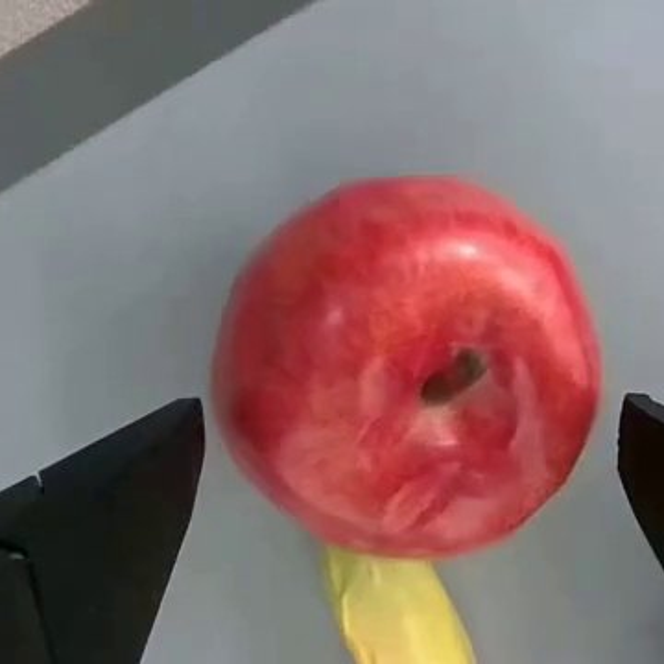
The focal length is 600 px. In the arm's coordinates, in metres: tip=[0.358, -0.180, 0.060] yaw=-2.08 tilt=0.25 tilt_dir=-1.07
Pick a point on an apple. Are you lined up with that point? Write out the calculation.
Apple: pixel (406, 360)
Where the gripper would land: (423, 429)
Gap right in the image ≈ -0.005 m
Gap up in the image ≈ 0.015 m
Image right, in the arm's axes = (cos(yaw), sin(yaw)) = (cos(-2.08), sin(-2.08)) = (-0.487, -0.873)
Image up, in the arm's axes = (-sin(yaw), cos(yaw)) = (0.873, -0.487)
Move = gap right × image right + gap up × image up = -0.005 × (-0.487, -0.873) + 0.015 × (0.873, -0.487) = (0.016, -0.003) m
Target = tip + move = (0.358, -0.180) + (0.016, -0.003) = (0.374, -0.183) m
Distance to move = √(0.016² + (-0.003)²) = 0.016 m
Lined up (within 0.02 m)? 0.016 < 0.02, so yes
